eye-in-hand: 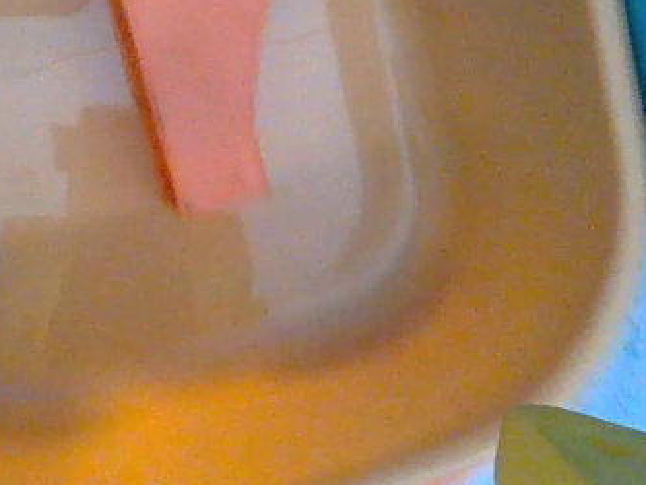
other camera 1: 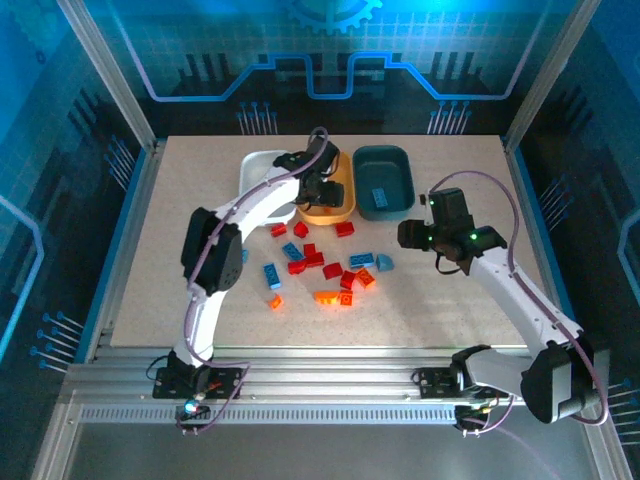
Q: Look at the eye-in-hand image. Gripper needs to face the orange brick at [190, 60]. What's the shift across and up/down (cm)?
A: 1.0 cm left; 2.2 cm up
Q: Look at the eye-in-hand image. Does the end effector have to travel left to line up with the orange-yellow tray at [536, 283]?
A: no
